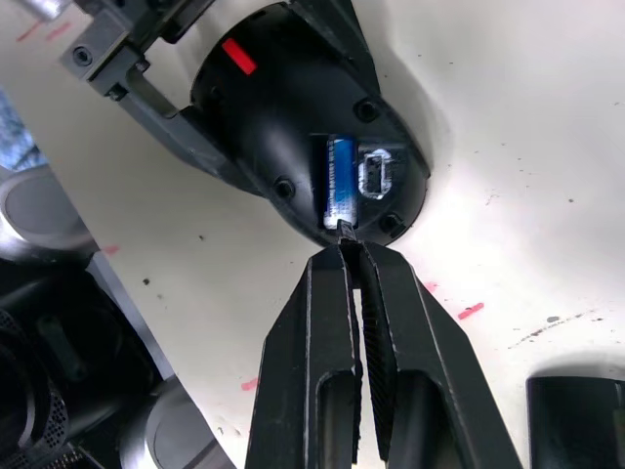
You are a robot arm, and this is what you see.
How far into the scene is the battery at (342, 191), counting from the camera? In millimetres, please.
137

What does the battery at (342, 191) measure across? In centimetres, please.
1.0

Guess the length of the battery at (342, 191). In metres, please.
0.029

